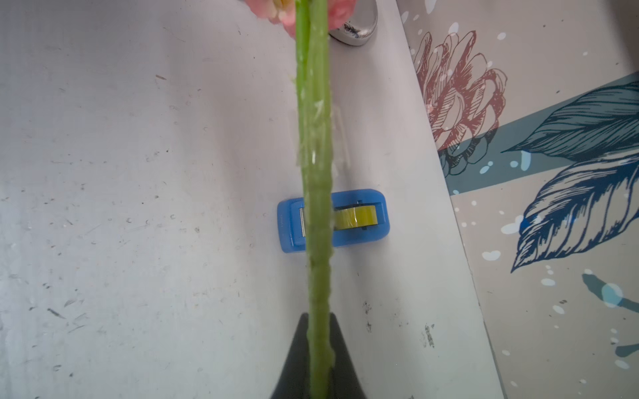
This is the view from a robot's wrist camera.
Input: I want to know how far the spot at pixel <92, 37> is from the camera.
Output: 18.9 cm.
Input: camera to the spot at pixel <77, 252> distance pls
Output: 16.0 cm.
Input: Please tell me the depth of the spot at pixel <470, 206> as seen from the camera.
Output: 42.3 cm.
Input: Distance from the spot at pixel <470, 206> to the spot at pixel <569, 265>?
Output: 14.7 cm.
